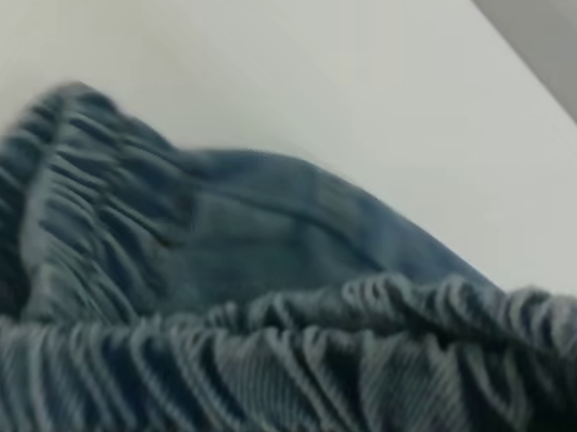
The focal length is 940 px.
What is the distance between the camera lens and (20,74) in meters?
0.234

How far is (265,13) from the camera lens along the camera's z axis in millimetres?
289

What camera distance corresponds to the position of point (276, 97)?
281 mm

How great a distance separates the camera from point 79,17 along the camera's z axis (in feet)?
0.819

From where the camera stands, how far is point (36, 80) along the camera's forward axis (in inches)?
9.31

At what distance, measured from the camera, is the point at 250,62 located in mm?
279

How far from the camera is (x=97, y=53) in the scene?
0.819 ft
